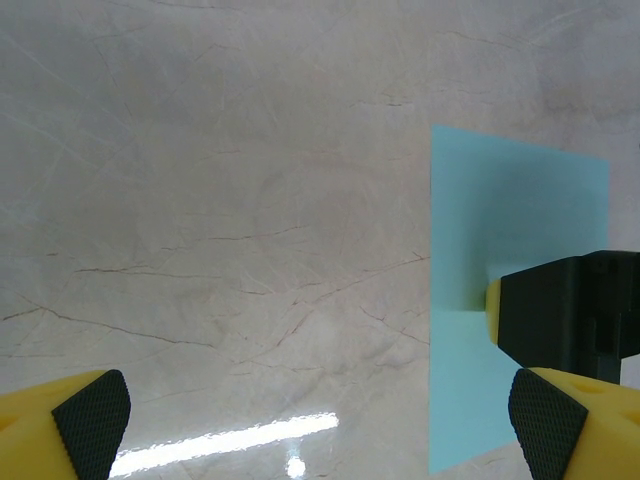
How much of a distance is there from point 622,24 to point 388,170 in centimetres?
27.7

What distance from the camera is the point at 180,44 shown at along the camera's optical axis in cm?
14.6

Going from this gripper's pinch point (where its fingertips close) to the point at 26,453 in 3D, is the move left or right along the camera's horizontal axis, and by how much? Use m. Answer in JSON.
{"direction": "left", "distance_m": 0.047}

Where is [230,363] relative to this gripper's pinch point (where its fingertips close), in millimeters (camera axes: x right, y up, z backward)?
(-34, -14, -64)

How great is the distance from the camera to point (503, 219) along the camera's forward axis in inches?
9.44

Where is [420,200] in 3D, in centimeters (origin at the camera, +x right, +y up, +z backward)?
(5.6, 2.1, -20.6)

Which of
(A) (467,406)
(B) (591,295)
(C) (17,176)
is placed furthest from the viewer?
(A) (467,406)

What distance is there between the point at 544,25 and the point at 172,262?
282 mm

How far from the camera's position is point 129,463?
139 millimetres

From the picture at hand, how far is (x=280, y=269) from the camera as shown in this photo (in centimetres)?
16.7

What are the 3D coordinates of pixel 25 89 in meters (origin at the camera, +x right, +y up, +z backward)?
(-0.092, 0.048, -0.123)

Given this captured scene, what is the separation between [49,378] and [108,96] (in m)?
0.10

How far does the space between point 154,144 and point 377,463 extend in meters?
0.18

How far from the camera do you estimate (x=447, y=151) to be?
216 millimetres

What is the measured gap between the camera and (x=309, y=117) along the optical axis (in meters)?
0.17

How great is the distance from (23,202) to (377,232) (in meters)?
0.14

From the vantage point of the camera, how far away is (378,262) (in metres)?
0.19

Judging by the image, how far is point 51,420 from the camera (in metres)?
0.07

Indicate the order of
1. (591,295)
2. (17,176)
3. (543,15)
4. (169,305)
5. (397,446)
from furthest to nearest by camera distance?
(543,15), (397,446), (591,295), (169,305), (17,176)

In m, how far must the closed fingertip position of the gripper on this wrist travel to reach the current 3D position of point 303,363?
0.08

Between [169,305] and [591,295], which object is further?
[591,295]

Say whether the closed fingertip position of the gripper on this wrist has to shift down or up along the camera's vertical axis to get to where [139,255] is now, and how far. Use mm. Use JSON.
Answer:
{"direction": "up", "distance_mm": 30}

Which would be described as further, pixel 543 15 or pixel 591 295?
pixel 543 15

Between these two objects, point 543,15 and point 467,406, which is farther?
point 543,15

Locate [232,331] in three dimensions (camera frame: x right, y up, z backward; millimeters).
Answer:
(-33, -36, -157)

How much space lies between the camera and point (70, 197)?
13.0cm

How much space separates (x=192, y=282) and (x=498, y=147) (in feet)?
0.64
